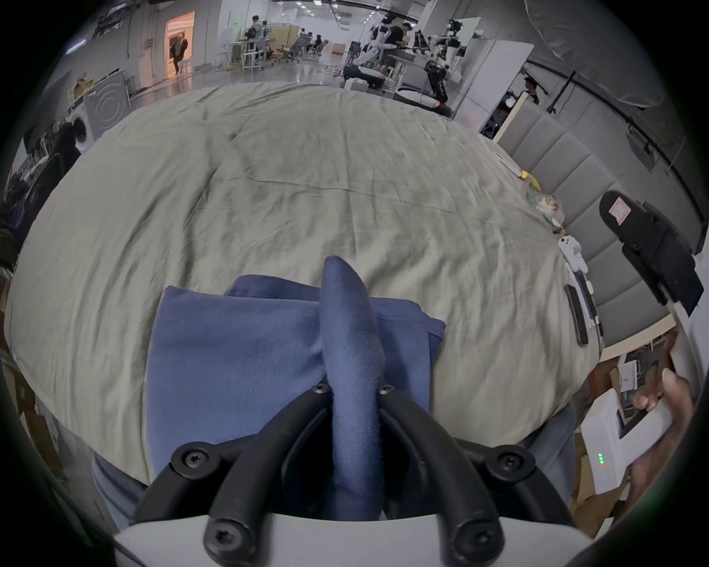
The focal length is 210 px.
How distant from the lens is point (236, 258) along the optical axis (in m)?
0.19

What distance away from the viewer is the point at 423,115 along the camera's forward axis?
25.09 inches

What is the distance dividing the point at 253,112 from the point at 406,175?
41.0 centimetres

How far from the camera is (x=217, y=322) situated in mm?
143

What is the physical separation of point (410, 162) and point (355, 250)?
0.917ft

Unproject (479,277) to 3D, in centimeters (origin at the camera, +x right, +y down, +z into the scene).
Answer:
(18.3, -1.0, 27.3)

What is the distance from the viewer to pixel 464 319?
0.23 metres

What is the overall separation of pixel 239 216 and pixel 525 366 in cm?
43.6

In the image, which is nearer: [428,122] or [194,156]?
[194,156]

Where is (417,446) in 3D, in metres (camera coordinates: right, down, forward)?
(0.020, 0.052, 0.052)

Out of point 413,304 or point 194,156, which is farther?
point 194,156

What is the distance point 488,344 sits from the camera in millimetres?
225

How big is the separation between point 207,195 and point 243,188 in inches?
1.99

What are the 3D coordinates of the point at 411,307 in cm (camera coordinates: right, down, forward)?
(5.6, 2.2, 19.9)

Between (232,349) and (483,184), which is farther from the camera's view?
(483,184)

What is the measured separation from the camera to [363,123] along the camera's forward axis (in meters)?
0.43

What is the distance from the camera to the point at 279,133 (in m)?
0.32

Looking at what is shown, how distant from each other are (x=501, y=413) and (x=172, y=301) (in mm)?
375

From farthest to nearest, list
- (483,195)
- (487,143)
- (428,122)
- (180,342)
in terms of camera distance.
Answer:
1. (487,143)
2. (428,122)
3. (483,195)
4. (180,342)

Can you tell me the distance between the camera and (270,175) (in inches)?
10.24

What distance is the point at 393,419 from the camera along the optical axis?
69 millimetres

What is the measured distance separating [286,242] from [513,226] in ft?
1.58

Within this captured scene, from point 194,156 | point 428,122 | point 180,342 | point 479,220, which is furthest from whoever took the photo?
point 428,122
